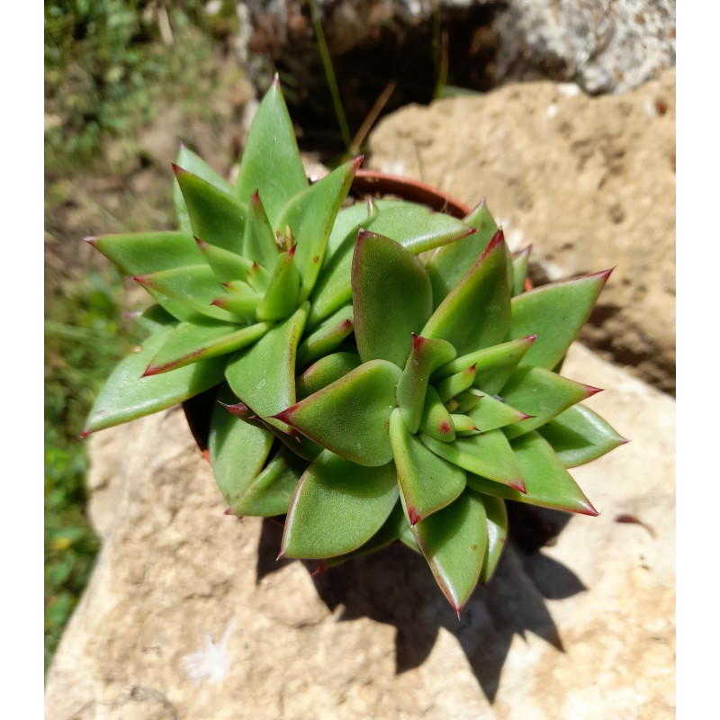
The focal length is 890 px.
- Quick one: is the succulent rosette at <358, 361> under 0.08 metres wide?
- no
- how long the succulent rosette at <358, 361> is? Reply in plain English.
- It's about 0.157 metres long.
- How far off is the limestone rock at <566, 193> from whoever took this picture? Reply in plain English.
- 0.330 metres or so.
